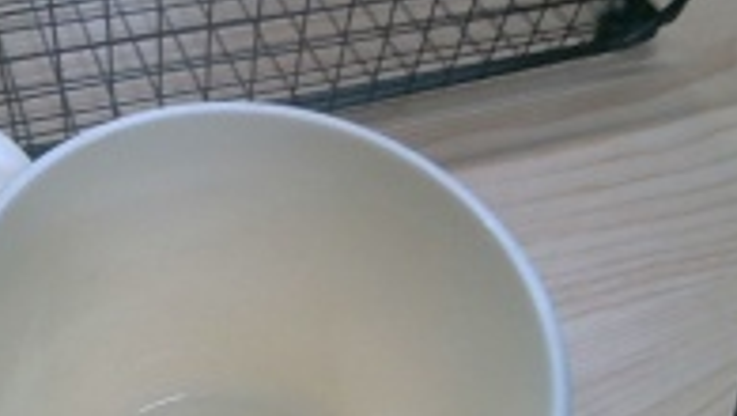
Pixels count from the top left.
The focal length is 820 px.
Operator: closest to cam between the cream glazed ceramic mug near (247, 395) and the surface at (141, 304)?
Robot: surface at (141, 304)
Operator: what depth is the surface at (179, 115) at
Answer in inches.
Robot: 4.8
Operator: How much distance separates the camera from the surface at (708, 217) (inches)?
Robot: 10.5
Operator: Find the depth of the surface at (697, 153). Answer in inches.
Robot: 11.1
